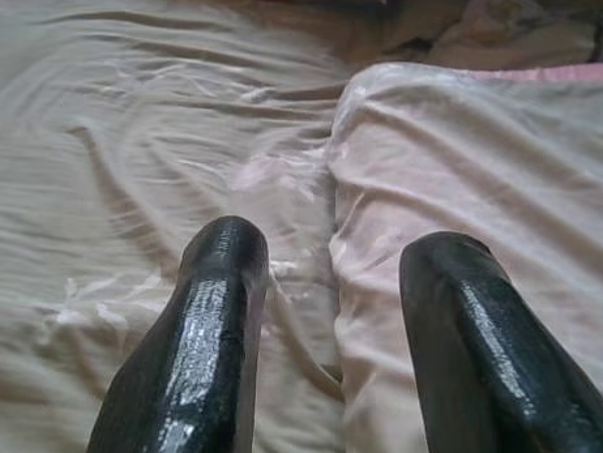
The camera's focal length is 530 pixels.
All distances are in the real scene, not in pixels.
Point [281, 210] and point [587, 142] are 29.7 centimeters apart.
In terms of distance to the camera, between point [73, 1] and point [325, 449] the larger belongs to point [73, 1].
In camera coordinates, point [71, 86] has a depth of 64.9 centimeters.
As far as I can tell, point [587, 142] is 48.2 centimeters from the camera.
